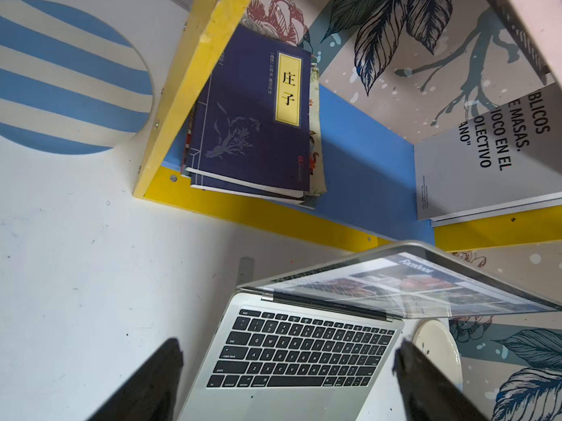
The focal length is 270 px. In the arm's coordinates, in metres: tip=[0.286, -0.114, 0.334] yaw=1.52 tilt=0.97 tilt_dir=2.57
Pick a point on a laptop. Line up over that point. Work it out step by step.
Laptop: pixel (310, 326)
Going straight down, the gripper lands at: (142, 313)
Offset right in the image ≈ 0.181 m
Offset up in the image ≈ -0.017 m
Image right, in the arm's axes = (cos(yaw), sin(yaw)) = (cos(1.52), sin(1.52)) = (0.051, 0.999)
Image up, in the arm's axes = (-sin(yaw), cos(yaw)) = (-0.999, 0.051)
Move = offset right · image right + offset up · image up = 0.181 · (0.051, 0.999) + (-0.017) · (-0.999, 0.051) = (0.026, 0.180) m
New position = tip + move = (0.286, -0.114) + (0.026, 0.180) = (0.312, 0.066) m
Distance to move = √(0.026² + 0.180²) = 0.182 m
Lined up before moving (within 0.02 m)? 0.182 ≥ 0.02, so no
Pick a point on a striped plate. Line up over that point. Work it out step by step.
Striped plate: pixel (48, 76)
Going straight down, the gripper lands at: (142, 313)
Offset right in the image ≈ -0.150 m
Offset up in the image ≈ 0.268 m
Image right, in the arm's axes = (cos(yaw), sin(yaw)) = (cos(1.52), sin(1.52)) = (0.051, 0.999)
Image up, in the arm's axes = (-sin(yaw), cos(yaw)) = (-0.999, 0.051)
Move = offset right · image right + offset up · image up = -0.150 · (0.051, 0.999) + 0.268 · (-0.999, 0.051) = (-0.275, -0.136) m
New position = tip + move = (0.286, -0.114) + (-0.275, -0.136) = (0.011, -0.250) m
Distance to move = √((-0.275)² + (-0.136)²) = 0.307 m
Lined up before moving (within 0.02 m)? 0.307 ≥ 0.02, so no
